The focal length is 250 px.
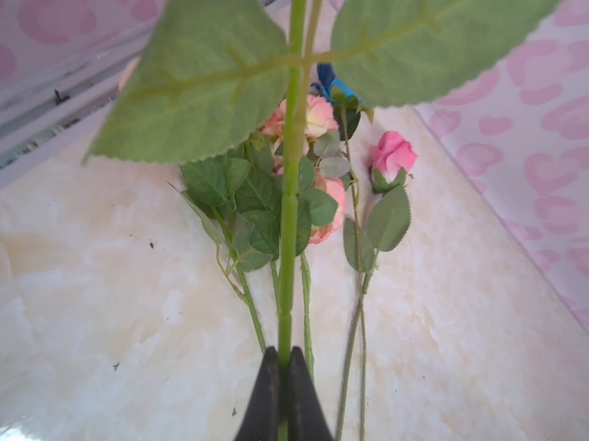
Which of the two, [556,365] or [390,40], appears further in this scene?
[556,365]

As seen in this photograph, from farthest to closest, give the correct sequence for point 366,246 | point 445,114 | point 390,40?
point 445,114 > point 366,246 > point 390,40

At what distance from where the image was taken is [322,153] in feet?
0.741

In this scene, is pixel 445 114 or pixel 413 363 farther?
pixel 445 114

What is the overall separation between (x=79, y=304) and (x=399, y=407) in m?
0.312

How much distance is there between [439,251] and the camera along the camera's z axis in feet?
1.139

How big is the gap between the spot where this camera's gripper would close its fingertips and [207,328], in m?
0.131

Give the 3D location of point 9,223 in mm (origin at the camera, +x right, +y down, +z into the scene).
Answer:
(-197, 2, 161)

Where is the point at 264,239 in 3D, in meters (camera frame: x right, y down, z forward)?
(-0.025, 0.015, 0.202)

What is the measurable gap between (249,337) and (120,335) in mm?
97

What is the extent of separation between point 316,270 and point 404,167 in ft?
0.497

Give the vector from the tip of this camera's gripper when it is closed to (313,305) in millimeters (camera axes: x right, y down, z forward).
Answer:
(23, 29, 152)

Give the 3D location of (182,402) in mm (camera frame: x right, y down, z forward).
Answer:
(-86, 131, 185)

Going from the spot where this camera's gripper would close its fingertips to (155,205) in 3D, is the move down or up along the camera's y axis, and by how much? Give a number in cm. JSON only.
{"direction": "up", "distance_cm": 6.2}

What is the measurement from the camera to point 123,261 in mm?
185

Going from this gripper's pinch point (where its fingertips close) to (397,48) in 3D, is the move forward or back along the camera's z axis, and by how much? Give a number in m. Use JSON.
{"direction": "back", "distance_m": 0.029}

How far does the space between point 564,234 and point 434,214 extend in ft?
0.799

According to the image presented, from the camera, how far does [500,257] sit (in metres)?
0.407

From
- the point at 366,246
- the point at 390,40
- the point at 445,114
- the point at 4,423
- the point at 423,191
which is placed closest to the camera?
the point at 390,40

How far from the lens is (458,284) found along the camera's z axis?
35.1 cm

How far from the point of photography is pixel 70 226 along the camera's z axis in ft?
0.574

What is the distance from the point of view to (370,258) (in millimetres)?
286

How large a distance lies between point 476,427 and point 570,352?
0.272 meters

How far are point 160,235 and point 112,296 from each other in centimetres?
5.3

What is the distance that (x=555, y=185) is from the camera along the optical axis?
38.0cm

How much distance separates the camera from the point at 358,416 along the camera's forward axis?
9.66 inches

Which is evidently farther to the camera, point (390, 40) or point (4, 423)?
point (4, 423)
